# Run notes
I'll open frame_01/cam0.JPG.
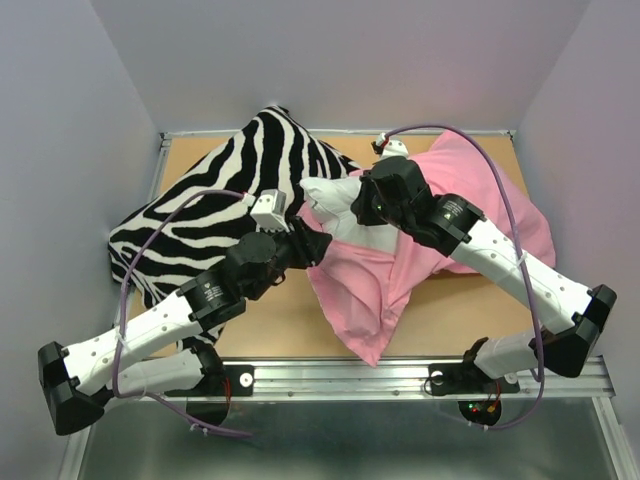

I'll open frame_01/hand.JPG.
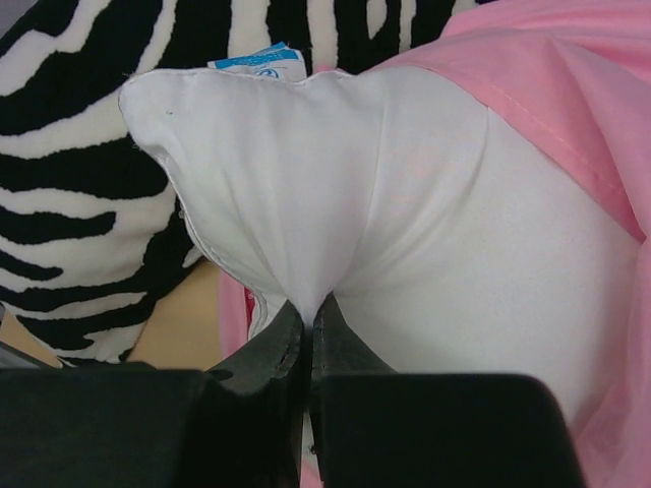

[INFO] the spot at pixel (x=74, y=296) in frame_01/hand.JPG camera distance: 42cm.
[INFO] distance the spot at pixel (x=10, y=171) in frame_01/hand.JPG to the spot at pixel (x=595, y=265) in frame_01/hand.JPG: 47cm.
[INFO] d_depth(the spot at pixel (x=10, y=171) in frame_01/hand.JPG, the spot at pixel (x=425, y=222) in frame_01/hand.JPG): 21cm.
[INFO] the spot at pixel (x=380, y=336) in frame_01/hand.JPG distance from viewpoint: 16cm.
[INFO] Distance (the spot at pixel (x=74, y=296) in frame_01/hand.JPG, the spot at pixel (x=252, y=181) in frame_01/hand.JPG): 37cm.
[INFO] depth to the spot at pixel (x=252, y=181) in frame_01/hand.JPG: 15cm.
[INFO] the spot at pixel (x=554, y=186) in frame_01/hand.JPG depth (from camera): 18cm.
